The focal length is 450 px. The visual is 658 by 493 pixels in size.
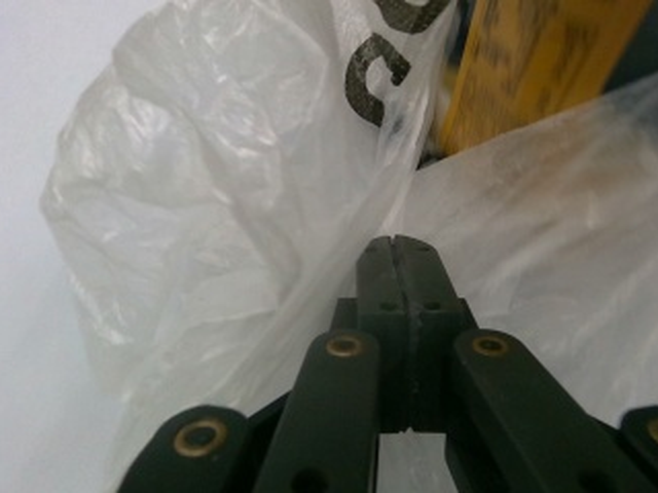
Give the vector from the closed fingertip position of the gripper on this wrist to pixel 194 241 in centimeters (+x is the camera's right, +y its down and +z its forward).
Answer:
(-5.6, -0.8, 2.4)

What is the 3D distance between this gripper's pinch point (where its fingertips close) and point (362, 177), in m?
0.038

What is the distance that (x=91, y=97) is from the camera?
0.516ft

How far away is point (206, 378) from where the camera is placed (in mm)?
119

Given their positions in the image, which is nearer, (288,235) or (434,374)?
(434,374)

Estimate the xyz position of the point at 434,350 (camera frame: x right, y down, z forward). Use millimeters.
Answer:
(19, 18, 78)

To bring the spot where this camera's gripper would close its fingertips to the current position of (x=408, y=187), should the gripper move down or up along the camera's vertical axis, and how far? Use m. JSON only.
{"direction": "up", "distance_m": 0.024}

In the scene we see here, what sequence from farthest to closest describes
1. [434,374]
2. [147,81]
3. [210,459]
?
[147,81], [434,374], [210,459]

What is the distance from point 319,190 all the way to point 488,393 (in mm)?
91

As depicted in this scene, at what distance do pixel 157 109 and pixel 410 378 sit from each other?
4.88 inches

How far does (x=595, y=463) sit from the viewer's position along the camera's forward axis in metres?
0.048

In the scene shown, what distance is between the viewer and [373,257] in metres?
0.103

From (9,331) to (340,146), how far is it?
11.1 centimetres

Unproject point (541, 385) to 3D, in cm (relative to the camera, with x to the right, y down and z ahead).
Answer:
(3.0, 1.9, 6.1)

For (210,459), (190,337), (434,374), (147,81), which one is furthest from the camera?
(147,81)

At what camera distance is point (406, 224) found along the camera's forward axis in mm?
133

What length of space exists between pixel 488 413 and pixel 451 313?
0.021 meters

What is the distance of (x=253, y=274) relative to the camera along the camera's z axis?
134 millimetres

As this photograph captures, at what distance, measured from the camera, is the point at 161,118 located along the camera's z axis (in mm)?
151

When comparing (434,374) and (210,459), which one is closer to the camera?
(210,459)

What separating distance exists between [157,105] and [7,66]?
6.9 centimetres

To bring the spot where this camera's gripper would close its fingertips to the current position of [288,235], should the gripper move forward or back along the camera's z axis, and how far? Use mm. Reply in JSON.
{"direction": "forward", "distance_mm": 24}

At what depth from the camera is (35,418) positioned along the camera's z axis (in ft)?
0.394

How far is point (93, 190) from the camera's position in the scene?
0.450 feet

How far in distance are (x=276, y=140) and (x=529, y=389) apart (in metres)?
0.111

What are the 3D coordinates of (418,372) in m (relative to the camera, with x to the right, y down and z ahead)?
(0.016, 0.023, 0.079)
